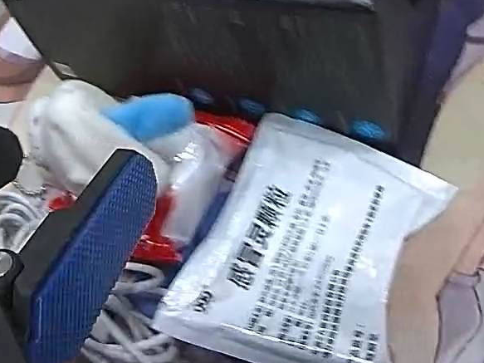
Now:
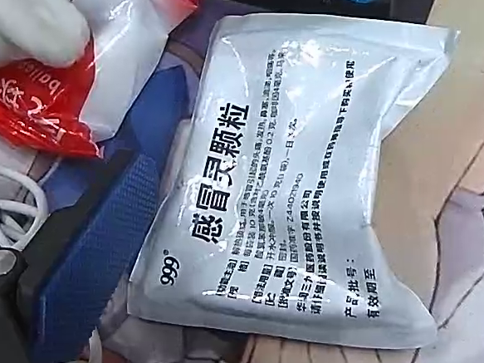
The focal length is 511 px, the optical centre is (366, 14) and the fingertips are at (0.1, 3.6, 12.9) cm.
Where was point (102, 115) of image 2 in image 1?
[179, 230]
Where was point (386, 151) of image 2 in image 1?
[401, 255]
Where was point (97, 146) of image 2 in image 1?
[177, 253]
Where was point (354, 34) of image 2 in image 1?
[371, 160]
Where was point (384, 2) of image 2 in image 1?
[390, 140]
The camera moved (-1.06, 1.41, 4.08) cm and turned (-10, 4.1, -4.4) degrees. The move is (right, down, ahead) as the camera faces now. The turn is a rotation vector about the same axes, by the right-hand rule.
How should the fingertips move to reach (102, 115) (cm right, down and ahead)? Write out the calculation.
In image 1: (179, 230)
Lens distortion: large, but it has little effect on this depth
Corrected for the turn = (179, 230) rotated by (10, -4.1, 4.4) degrees = (135, 120)
Parallax in x = 135 - 102 = 33 px
Pixels from centre = 135 - 366 = -231 px
Depth = (focal length × move right - pixels from centre × move ahead) / parallax = (511 × (-1.06) - (-231) × 4.08) / 33 = (-541.66 - (-942.48)) / 33 = 400.82 / 33 = 12.1 cm
Right of the camera ≈ -7.0 cm
Down from the camera ≈ 2.7 cm
From the fingertips = (right, down, depth) - fingertips = (-7.0, 2.7, 12.1) - (0.1, 3.6, 12.9) = (-7.1, -0.9, -0.8) cm
Between the fingers? no
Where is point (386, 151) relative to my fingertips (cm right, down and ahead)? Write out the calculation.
In image 1: (401, 255)
Lens distortion: large, but it has little effect on this depth
Corrected for the turn = (401, 255) rotated by (10, -4.1, 4.4) degrees = (349, 154)
Parallax in x = 349 - 386 = -37 px
Pixels from centre = 349 - 366 = -17 px
Depth = (focal length × move right - pixels from centre × move ahead) / parallax = (511 × (-1.06) - (-17) × 4.08) / (-37) = (-541.66 - (-69.36)) / (-37) = -472.3 / (-37) = 12.8 cm
Right of the camera = (x - centre x) × depth / focal length = (386 - 366) × 12.8 / 511 = 0.5 cm
Down from the camera = (y - centre y) × depth / focal length = (151 - 14) × 12.8 / 511 = 3.4 cm
From the fingertips = (right, down, depth) - fingertips = (0.5, 3.4, 12.8) - (0.1, 3.6, 12.9) = (0.4, -0.2, -0.1) cm
Between the fingers? yes
